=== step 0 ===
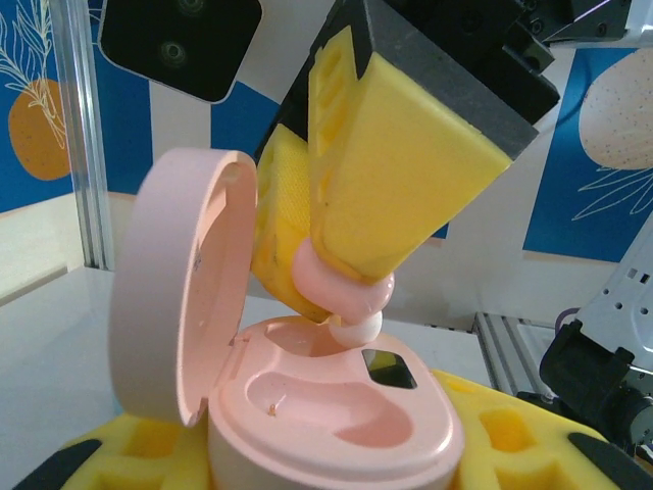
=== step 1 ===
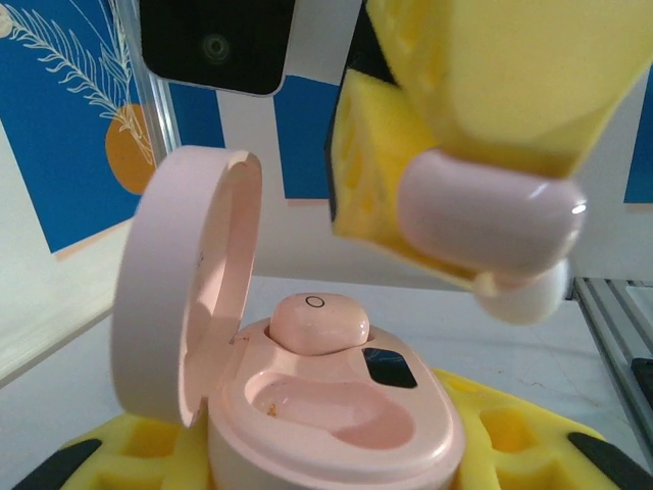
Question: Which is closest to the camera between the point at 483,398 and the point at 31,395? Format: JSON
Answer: {"result": "point at 483,398"}

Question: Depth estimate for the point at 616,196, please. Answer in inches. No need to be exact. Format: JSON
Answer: {"result_in": 23}

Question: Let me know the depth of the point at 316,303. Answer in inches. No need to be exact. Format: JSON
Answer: {"result_in": 4}

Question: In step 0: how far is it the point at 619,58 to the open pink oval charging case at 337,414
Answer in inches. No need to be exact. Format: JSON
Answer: {"result_in": 27}

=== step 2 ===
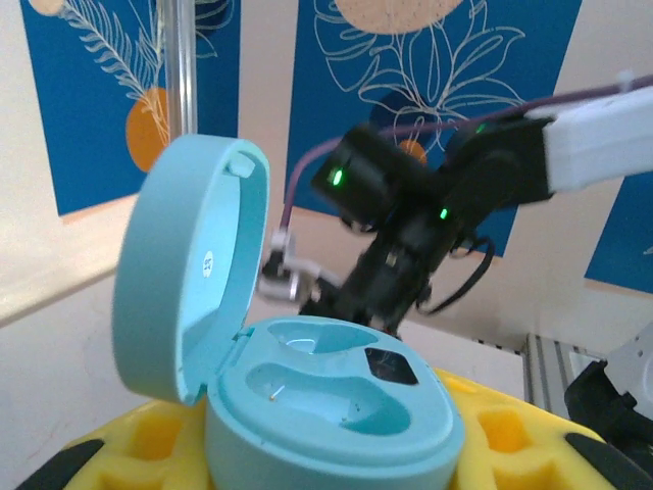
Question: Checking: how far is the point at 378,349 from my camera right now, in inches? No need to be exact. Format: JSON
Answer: {"result_in": 3}

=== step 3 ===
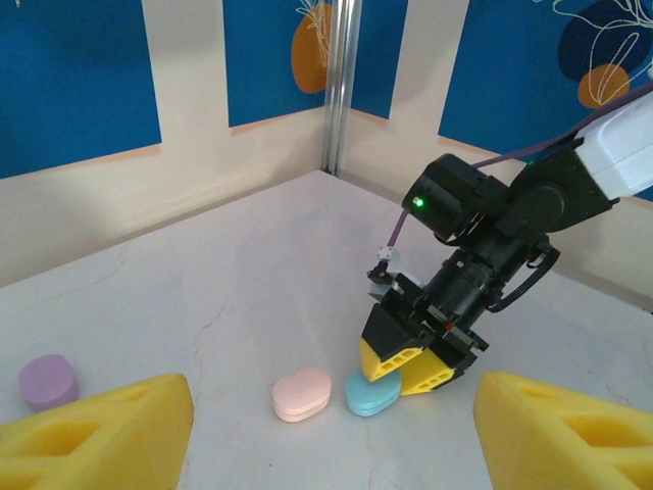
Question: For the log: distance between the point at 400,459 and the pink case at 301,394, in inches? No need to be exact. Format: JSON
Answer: {"result_in": 4}

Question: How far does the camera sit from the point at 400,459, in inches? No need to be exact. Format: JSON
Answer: {"result_in": 14}

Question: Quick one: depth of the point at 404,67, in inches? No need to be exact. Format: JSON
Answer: {"result_in": 29}

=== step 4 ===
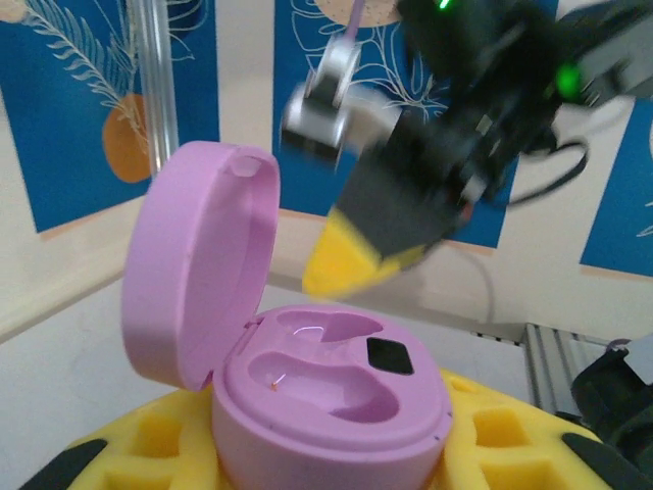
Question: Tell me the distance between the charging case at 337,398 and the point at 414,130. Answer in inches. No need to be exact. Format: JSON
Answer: {"result_in": 7}

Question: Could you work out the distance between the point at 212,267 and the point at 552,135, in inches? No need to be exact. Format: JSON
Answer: {"result_in": 11}

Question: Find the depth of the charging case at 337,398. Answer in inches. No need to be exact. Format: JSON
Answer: {"result_in": 3}

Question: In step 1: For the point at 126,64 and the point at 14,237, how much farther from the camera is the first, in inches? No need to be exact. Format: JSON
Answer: {"result_in": 7}

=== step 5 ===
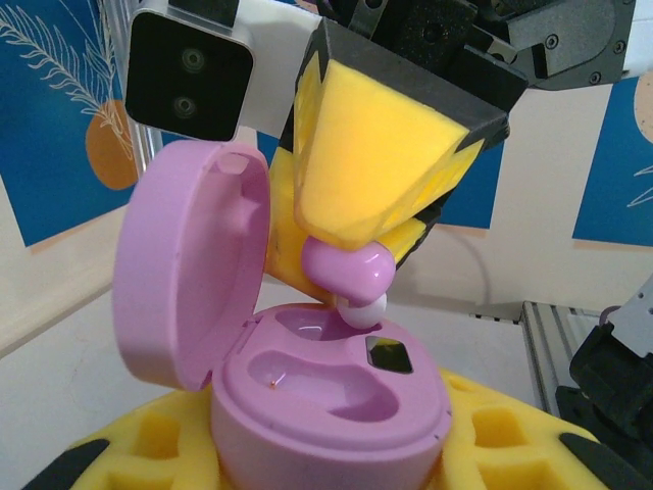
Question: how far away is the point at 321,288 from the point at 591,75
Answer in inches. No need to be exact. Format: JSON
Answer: {"result_in": 8}

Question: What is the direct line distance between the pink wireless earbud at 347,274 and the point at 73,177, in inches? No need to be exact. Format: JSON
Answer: {"result_in": 29}

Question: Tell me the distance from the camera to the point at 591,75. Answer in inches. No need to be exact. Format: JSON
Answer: {"result_in": 8}

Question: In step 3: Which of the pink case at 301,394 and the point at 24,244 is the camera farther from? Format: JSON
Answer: {"result": "point at 24,244"}

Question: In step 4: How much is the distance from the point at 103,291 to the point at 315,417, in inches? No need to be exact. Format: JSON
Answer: {"result_in": 30}

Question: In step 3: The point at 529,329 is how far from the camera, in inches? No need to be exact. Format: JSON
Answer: {"result_in": 20}

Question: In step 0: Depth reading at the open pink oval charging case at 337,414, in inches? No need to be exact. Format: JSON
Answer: {"result_in": 3}

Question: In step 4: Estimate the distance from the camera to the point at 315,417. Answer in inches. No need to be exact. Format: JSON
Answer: {"result_in": 2}

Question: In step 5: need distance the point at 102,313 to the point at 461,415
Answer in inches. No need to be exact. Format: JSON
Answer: {"result_in": 28}

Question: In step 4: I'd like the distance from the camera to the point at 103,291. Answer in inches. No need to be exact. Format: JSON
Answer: {"result_in": 27}

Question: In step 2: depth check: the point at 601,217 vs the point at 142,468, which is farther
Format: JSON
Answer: {"result": "point at 601,217"}

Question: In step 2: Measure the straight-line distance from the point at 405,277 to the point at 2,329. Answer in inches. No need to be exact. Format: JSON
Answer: {"result_in": 23}

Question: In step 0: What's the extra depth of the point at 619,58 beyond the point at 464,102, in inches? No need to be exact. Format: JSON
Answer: {"result_in": 18}

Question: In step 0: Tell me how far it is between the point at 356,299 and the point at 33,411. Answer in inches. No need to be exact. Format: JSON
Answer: {"result_in": 19}

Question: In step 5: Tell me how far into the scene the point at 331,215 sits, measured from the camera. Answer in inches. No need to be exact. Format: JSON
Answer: {"result_in": 3}

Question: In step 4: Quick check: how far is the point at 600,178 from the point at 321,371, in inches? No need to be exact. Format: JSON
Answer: {"result_in": 26}

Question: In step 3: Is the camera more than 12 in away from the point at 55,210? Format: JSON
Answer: {"result": true}

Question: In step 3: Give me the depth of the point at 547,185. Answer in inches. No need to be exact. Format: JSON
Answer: {"result_in": 12}

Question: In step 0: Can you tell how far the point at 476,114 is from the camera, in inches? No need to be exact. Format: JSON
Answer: {"result_in": 3}

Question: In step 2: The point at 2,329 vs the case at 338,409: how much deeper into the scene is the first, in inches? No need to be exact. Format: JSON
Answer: {"result_in": 20}

